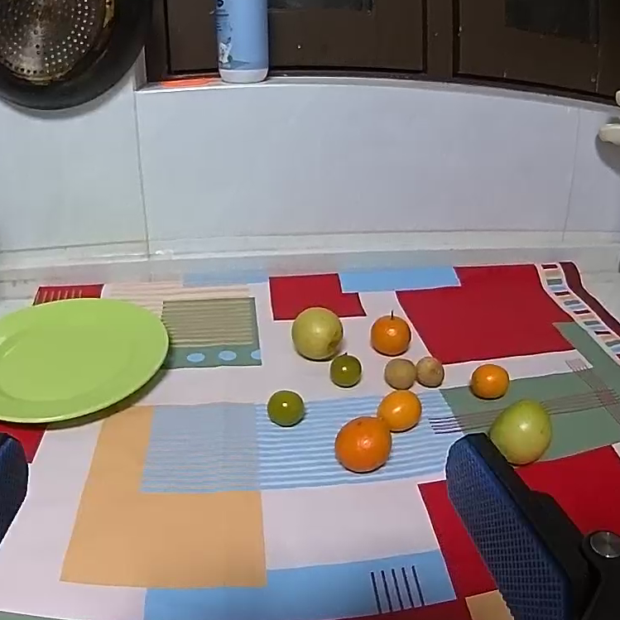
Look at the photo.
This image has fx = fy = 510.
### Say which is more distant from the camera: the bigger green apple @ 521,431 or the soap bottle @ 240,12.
soap bottle

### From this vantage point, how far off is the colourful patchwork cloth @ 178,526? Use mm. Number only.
312

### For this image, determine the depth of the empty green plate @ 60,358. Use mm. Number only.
491

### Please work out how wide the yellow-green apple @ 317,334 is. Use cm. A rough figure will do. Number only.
5

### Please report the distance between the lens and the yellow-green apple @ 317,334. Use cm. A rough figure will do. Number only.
47

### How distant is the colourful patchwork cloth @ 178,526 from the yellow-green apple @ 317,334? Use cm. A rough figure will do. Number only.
23

